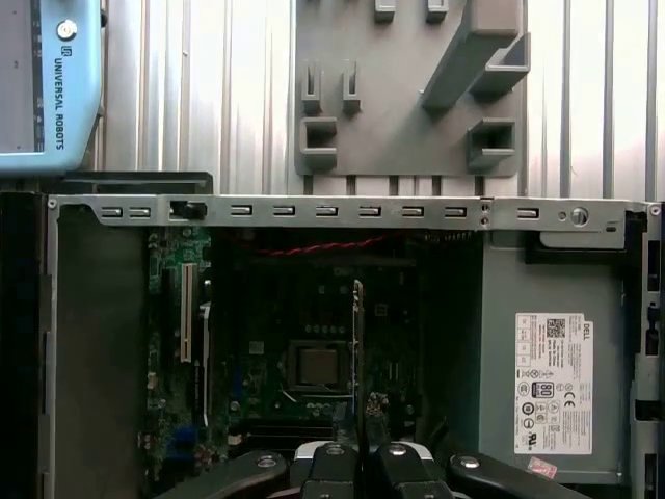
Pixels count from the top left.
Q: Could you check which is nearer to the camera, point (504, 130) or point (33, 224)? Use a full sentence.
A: Depth-wise, of point (504, 130) and point (33, 224), the nearer is point (33, 224).
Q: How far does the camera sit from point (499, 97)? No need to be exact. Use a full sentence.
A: Along the camera's viewing axis, point (499, 97) is 0.37 meters out.
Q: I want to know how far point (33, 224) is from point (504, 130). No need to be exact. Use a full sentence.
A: The distance separating point (33, 224) and point (504, 130) is roughly 0.34 meters.
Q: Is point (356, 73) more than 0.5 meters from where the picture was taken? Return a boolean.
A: false
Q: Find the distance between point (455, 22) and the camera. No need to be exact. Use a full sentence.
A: Along the camera's viewing axis, point (455, 22) is 0.37 meters out.
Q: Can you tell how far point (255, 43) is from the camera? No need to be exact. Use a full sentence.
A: Along the camera's viewing axis, point (255, 43) is 0.38 meters out.
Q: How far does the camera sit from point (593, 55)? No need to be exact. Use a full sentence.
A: The depth of point (593, 55) is 0.38 meters.
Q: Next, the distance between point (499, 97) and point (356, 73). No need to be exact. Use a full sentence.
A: Point (356, 73) lies at a distance from point (499, 97) of about 0.13 meters.
